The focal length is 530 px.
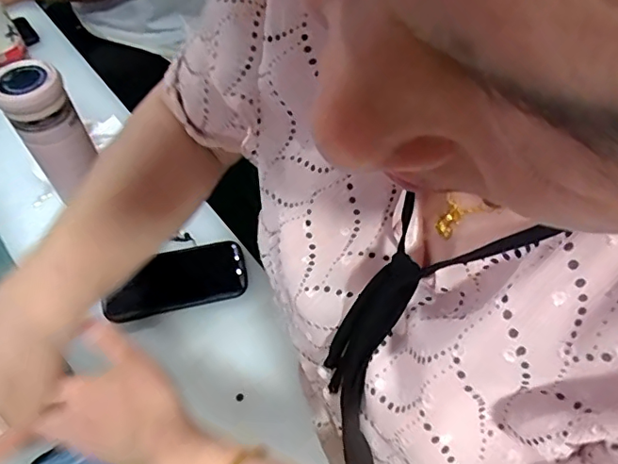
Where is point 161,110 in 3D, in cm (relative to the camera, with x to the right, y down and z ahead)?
(-10.9, -9.0, 40.0)

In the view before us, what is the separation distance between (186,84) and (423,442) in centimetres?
27.5

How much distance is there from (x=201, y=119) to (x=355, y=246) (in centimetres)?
15.8

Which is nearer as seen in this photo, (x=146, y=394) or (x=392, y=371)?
(x=392, y=371)

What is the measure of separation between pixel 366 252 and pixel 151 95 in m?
0.226

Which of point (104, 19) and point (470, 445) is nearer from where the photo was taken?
point (470, 445)

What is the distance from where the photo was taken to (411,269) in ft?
0.788

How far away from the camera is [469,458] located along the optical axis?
0.224 meters

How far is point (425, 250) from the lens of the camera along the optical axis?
0.890 feet

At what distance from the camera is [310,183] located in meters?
0.280

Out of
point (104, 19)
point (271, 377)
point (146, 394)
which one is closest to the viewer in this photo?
point (146, 394)

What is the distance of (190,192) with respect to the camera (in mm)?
405

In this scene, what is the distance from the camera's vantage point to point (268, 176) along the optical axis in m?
0.305

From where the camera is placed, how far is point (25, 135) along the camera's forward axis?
58.0 centimetres

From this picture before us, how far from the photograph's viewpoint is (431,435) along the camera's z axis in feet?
0.734

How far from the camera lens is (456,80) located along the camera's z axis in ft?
0.270

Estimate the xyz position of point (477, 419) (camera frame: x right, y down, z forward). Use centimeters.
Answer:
(7.3, 8.1, 22.4)

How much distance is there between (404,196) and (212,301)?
1.405 ft

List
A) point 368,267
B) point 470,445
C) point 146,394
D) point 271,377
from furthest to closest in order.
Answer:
point 271,377, point 146,394, point 368,267, point 470,445

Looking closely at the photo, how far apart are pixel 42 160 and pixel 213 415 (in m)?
0.338

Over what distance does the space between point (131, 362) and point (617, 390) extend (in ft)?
1.026

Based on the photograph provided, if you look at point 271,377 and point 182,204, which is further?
point 271,377

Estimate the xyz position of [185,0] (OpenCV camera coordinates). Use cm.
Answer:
(-25.7, -48.3, 112.5)
